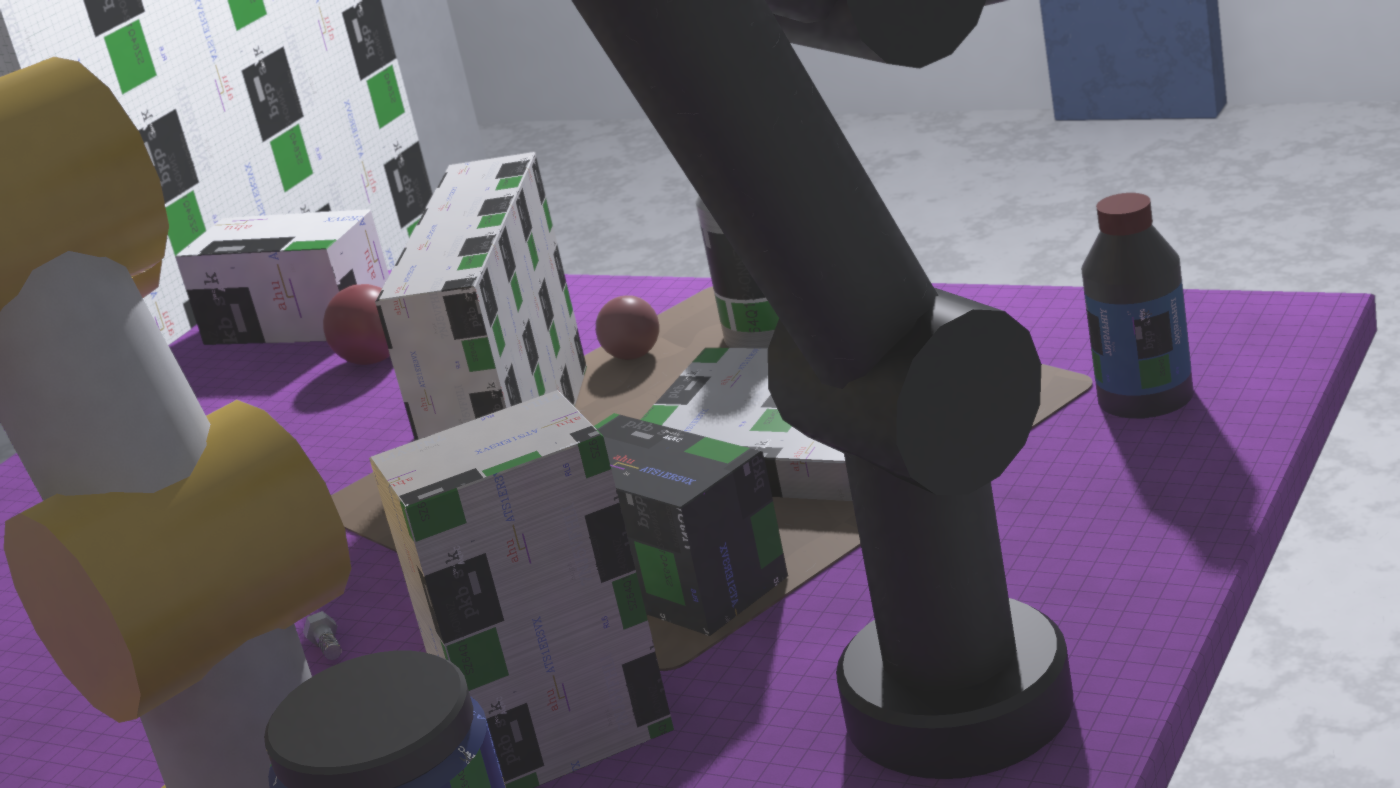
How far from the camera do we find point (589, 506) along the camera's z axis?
3.192 feet

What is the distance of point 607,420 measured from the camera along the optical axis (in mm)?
1171

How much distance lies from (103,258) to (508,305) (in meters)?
0.372

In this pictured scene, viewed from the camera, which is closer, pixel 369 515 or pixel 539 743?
pixel 539 743

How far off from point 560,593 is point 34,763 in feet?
1.091

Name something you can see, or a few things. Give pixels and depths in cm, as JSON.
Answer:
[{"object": "box", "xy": [694, 521], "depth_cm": 107.5}, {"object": "bottle", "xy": [1136, 313], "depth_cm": 119.2}]

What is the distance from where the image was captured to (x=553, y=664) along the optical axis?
3.262ft

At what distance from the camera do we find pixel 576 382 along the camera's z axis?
1.390m

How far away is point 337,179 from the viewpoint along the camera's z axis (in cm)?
277.2

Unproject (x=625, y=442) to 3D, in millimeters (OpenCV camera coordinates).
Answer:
(-40, 26, 1143)

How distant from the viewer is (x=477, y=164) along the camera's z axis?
135.9cm

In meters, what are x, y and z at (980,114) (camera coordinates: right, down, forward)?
(0.512, -0.510, 3.900)

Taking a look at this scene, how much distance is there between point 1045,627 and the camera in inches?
38.94

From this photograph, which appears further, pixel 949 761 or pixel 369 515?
pixel 369 515

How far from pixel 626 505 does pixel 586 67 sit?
127.67 inches

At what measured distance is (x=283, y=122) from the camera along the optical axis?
2.673m

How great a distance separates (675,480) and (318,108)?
5.756ft
